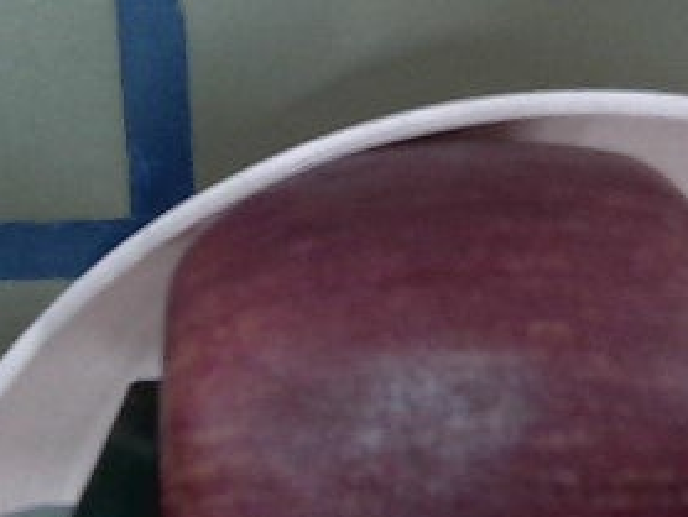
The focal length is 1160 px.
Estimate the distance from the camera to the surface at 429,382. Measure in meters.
0.118 metres
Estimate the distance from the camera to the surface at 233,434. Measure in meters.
0.121 metres
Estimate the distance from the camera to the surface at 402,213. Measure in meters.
0.127 metres
